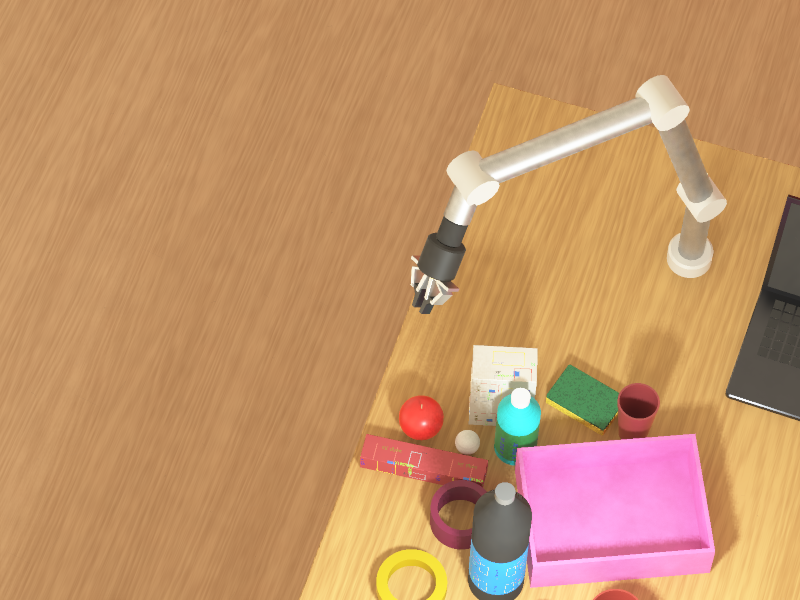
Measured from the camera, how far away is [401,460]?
451.2 cm

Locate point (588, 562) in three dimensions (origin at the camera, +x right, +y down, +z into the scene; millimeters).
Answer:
(291, 405, 4384)

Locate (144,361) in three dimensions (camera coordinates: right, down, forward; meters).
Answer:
(-0.503, 0.121, 5.594)

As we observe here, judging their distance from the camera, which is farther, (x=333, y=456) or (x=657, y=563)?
(x=333, y=456)

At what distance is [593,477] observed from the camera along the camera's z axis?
4541 mm

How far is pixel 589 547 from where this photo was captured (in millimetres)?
4479

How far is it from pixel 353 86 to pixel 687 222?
145.9cm

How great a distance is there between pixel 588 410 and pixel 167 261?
1.39m

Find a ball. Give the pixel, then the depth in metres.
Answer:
[467, 442], 4.530 metres

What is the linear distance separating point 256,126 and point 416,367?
1361 mm

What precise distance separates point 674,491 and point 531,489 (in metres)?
0.23

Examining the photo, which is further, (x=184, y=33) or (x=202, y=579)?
(x=184, y=33)

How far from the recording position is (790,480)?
4.55m

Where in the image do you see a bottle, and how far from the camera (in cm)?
(516, 425), 444.5 cm

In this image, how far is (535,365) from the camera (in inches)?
175.95

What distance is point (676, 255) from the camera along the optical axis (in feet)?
15.47

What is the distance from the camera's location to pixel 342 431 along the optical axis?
552.2 cm

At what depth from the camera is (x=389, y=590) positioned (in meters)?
4.41

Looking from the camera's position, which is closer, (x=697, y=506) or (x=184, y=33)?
(x=697, y=506)
